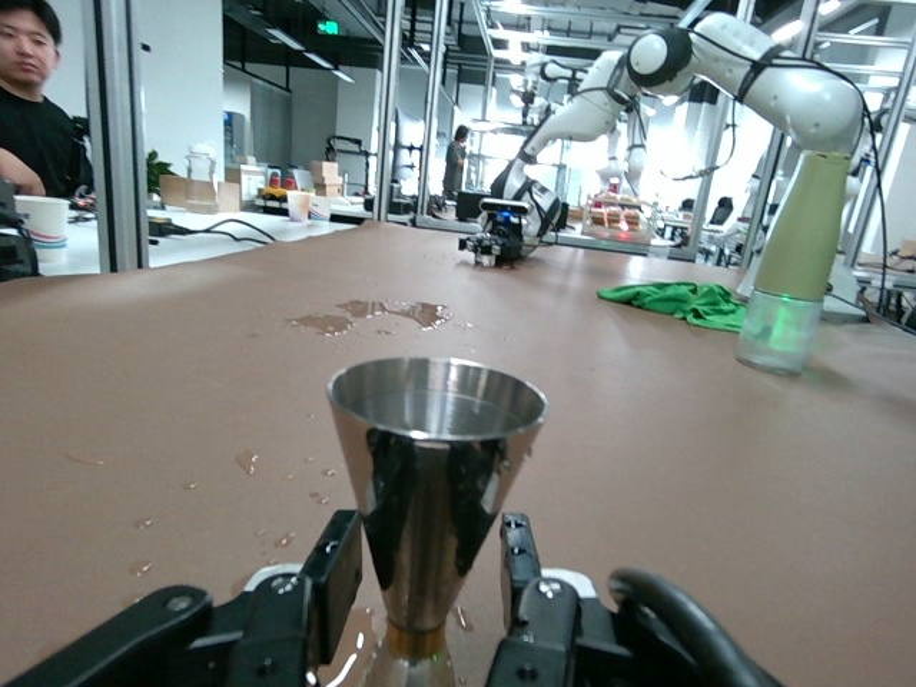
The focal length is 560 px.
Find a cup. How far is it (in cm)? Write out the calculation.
Location: (46, 222)
Endpoints: (41, 196), (41, 261)
Size in the image = 261 − 196 = 65 px
True size ≈ 8.9 cm
Depth = focal length × true size / size in the image = 560 × 8.9 / 65 = 76.7 cm
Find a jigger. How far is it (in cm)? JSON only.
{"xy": [424, 447], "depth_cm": 9.8}
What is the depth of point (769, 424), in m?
0.452
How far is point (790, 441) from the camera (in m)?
0.423
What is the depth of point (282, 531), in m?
0.252
